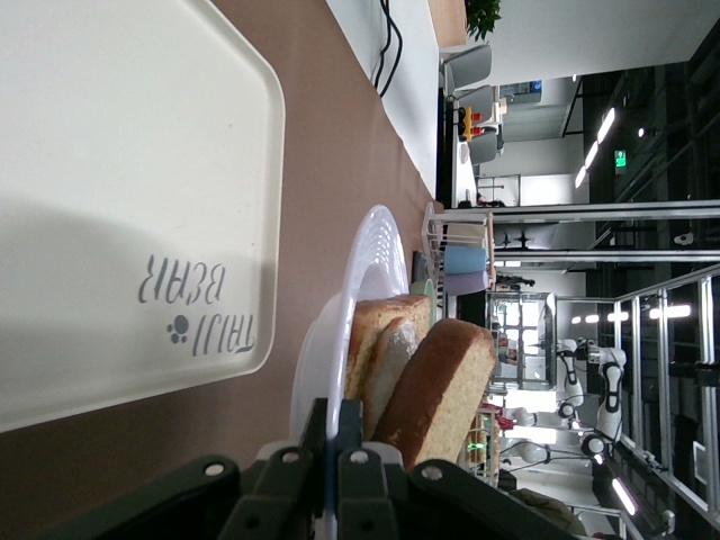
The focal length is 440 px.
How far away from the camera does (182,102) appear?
292 millimetres

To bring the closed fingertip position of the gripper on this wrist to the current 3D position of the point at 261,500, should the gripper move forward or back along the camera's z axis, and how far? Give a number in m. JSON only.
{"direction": "back", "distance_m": 0.069}

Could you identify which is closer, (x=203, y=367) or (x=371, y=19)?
(x=203, y=367)

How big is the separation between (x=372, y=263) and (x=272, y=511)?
0.467 feet

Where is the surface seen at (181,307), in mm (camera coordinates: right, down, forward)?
(-122, 22, 292)

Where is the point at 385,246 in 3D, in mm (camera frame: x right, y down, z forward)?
(11, -15, 229)

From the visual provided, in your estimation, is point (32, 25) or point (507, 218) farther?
point (507, 218)

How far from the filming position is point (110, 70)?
0.782 feet

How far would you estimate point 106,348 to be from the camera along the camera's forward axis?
23.6 centimetres

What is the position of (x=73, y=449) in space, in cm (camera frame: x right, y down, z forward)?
(-14.7, 8.9, 21.9)

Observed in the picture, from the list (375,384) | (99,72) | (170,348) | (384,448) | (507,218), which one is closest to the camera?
(384,448)

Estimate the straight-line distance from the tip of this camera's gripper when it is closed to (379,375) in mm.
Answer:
33

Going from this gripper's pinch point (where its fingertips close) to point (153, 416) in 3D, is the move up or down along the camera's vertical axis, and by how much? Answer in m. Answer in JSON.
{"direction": "down", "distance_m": 0.026}

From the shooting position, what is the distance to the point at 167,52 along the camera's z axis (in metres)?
0.278

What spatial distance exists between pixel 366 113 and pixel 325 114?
0.566 ft

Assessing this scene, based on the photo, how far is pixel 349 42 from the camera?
0.624 meters

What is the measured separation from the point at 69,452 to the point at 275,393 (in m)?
0.209

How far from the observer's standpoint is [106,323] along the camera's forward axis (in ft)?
0.775

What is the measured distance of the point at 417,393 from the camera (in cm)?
16.8

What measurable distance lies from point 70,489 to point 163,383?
0.240 feet

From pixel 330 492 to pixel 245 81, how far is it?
338 millimetres

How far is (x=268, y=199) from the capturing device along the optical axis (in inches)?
15.50

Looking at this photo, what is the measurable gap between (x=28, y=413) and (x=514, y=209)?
4.187 feet

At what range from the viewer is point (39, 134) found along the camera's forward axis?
7.98 inches

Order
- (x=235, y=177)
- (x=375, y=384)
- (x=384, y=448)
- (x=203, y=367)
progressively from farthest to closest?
(x=235, y=177), (x=203, y=367), (x=375, y=384), (x=384, y=448)

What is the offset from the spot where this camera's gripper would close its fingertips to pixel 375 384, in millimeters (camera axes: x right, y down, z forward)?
(15, -17, 18)

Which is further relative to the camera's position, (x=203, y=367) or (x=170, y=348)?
(x=203, y=367)
